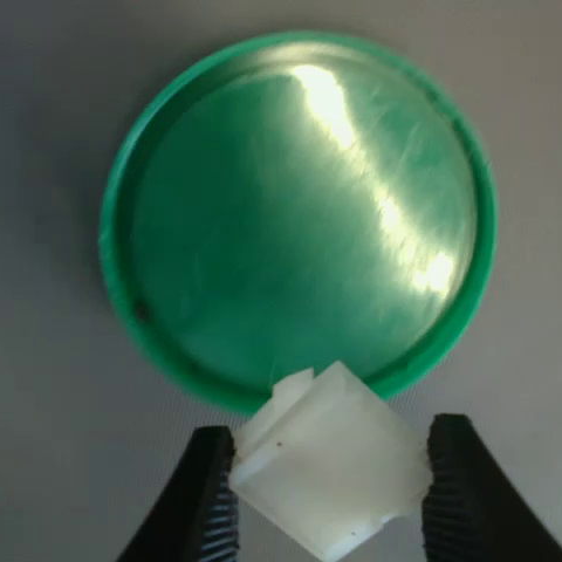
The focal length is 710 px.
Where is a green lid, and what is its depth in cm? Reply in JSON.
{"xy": [295, 210], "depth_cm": 15.9}
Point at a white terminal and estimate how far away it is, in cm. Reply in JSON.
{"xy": [330, 463], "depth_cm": 11.6}
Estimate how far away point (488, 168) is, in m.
0.158
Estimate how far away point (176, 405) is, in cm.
17.7
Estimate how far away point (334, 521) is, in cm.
11.7
